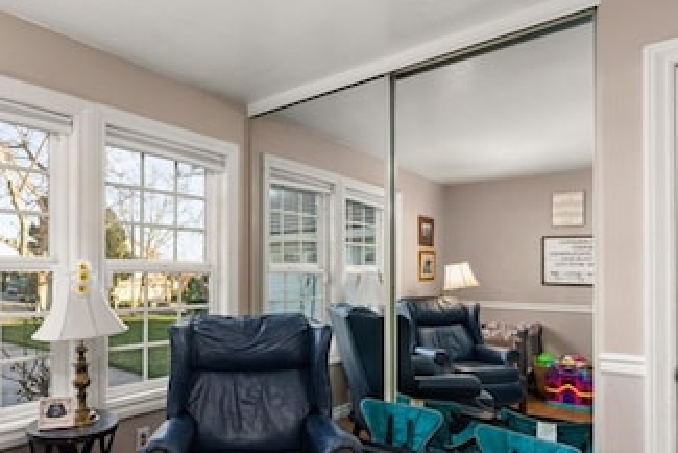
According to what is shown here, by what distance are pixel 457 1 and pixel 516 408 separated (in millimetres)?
1864

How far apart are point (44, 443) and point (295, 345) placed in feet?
4.02

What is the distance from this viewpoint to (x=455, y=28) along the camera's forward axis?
262 centimetres

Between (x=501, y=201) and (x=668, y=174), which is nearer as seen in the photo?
(x=668, y=174)

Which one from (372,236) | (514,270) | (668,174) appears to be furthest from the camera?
(372,236)

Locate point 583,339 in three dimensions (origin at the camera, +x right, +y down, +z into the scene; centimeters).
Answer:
(101, 51, 230)

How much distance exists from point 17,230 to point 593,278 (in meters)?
2.64

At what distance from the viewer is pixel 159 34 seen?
2.44 meters

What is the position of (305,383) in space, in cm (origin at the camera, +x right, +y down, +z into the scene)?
(-18, 79, 236)

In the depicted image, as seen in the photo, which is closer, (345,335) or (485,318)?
(485,318)

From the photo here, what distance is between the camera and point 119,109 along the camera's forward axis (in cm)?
259

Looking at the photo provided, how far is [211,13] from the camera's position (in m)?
2.30

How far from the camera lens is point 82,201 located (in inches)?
93.2

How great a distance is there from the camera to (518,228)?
254 cm

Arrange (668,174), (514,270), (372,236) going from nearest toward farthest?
1. (668,174)
2. (514,270)
3. (372,236)

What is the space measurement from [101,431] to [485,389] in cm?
184

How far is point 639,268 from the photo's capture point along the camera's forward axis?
2134mm

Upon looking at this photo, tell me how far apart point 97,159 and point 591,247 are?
7.74 ft

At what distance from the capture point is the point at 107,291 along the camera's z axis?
2516mm

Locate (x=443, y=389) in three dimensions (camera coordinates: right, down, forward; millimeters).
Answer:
(518, 878, 2650)

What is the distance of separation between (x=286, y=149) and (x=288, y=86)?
469mm

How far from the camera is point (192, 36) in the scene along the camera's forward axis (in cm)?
250

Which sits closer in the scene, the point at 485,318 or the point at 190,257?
the point at 485,318
